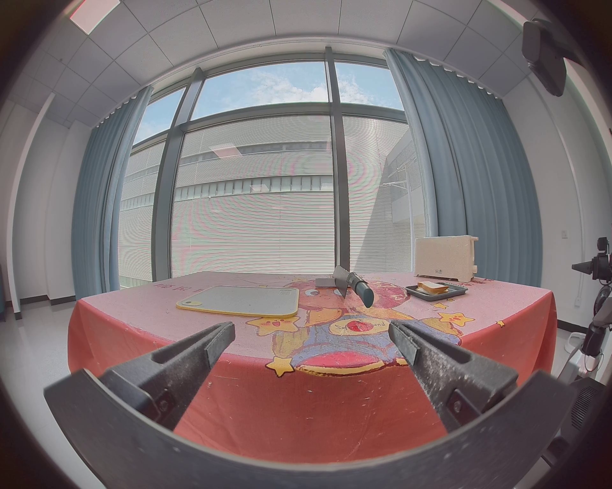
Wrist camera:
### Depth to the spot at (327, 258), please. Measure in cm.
112.2 cm

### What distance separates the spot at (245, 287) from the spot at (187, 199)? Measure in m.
1.195 m

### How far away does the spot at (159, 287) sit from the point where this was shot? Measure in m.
0.403 m

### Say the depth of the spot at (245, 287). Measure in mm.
477 mm

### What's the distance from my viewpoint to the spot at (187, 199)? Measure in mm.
1199 mm

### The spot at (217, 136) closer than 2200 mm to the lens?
yep

